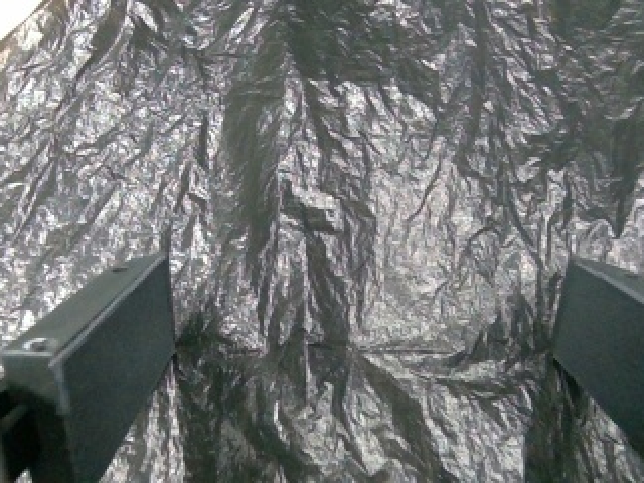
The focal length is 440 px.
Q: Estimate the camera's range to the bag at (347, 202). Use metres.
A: About 0.128 m.
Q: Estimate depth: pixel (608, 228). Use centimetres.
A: That's 12.4 cm.
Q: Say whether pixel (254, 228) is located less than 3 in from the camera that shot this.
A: No
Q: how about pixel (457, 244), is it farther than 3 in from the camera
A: Yes
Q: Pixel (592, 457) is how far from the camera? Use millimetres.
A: 98 mm or so.
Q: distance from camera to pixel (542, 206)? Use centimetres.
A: Approximately 12.7 cm.
